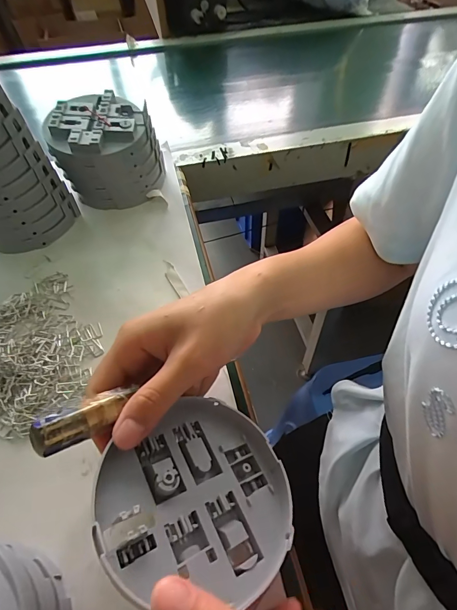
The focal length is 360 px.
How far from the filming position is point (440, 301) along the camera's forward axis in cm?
17.5

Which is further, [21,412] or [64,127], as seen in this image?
[64,127]

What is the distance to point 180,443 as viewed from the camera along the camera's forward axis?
0.213 m

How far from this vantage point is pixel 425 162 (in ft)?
0.777

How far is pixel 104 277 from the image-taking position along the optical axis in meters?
0.343

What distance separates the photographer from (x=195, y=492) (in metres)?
0.196

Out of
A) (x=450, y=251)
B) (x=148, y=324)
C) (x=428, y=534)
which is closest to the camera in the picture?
(x=450, y=251)

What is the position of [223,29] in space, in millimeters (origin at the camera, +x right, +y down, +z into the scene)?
(-10, -592, 770)

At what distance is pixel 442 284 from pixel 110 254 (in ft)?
0.963

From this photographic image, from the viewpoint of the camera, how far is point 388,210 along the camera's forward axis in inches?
11.00

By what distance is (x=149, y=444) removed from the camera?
0.203 m

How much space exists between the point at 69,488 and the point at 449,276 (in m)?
0.257

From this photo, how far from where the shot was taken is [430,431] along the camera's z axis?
0.197m

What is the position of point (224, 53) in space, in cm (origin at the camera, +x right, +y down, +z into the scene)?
(-0.8, -51.4, 73.4)

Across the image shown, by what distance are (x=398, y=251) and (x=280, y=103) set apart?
3.006ft

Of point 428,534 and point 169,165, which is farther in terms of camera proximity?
point 169,165

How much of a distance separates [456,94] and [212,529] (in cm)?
27.6

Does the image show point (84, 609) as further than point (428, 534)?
No

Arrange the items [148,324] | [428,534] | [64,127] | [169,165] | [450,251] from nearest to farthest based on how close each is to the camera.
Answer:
[450,251] < [148,324] < [428,534] < [64,127] < [169,165]

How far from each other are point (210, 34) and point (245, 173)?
47.4 centimetres

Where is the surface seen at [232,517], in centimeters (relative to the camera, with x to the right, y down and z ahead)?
(0.2, 11.8, 19.8)

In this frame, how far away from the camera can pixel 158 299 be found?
33.0 centimetres

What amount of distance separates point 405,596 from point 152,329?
0.277 meters
